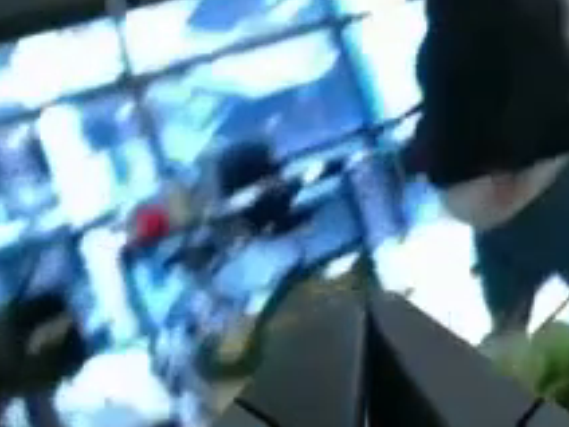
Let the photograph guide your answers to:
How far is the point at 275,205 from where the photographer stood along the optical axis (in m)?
4.085

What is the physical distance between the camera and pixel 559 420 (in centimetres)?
7.3

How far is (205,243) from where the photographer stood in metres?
3.972

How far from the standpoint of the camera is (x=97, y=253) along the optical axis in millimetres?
3844

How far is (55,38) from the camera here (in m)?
3.909

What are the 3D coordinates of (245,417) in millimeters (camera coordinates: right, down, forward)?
(-3, 17, 73)

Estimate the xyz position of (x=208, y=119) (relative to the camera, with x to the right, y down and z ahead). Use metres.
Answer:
(-0.354, -0.439, 4.056)

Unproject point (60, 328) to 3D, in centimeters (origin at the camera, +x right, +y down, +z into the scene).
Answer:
(-15.6, 8.0, 61.0)

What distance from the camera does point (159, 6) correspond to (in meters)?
4.060

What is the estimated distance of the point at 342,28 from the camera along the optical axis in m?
4.282

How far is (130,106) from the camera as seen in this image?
3.960m

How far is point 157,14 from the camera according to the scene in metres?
4.057
